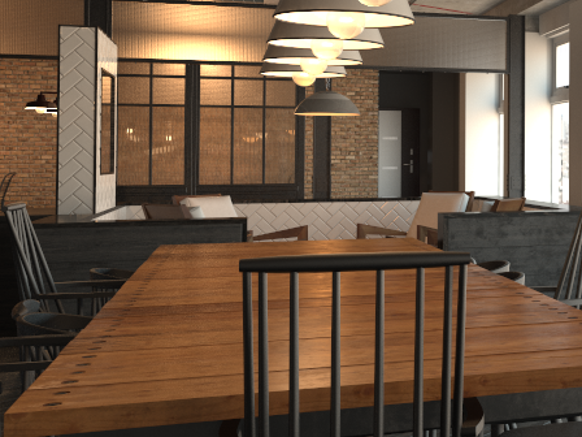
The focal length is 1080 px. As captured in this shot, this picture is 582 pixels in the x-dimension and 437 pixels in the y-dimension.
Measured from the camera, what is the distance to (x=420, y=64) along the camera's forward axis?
11.5 metres

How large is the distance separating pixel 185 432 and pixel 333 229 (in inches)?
339

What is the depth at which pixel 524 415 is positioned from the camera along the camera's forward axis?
89.7 inches

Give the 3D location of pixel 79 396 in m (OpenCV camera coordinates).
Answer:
(-0.32, 0.29, 2.10)

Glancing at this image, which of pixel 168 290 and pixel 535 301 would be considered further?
pixel 168 290

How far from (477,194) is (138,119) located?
189 inches

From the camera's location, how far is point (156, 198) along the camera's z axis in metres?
12.6

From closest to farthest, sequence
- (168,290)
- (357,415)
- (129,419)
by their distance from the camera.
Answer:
(129,419) → (357,415) → (168,290)

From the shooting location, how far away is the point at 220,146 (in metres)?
12.6

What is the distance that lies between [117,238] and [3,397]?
1.22 meters

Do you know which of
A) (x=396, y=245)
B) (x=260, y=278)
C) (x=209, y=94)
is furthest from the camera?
(x=209, y=94)

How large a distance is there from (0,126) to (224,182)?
4597 millimetres

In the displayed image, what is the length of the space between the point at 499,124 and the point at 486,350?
43.6 ft

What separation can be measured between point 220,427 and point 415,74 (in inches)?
675

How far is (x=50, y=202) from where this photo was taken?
16.2m

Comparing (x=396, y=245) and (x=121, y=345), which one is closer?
(x=121, y=345)

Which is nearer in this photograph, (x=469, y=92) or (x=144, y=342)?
(x=144, y=342)

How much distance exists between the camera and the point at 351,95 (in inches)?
642

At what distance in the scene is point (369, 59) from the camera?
1152 centimetres

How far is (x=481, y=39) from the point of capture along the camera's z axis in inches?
455

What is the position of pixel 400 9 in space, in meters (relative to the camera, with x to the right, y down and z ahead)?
(0.26, -0.54, 2.91)

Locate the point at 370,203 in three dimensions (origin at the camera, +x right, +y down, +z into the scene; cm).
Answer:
(72, -13, 1083)

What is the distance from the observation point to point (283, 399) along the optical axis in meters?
2.02
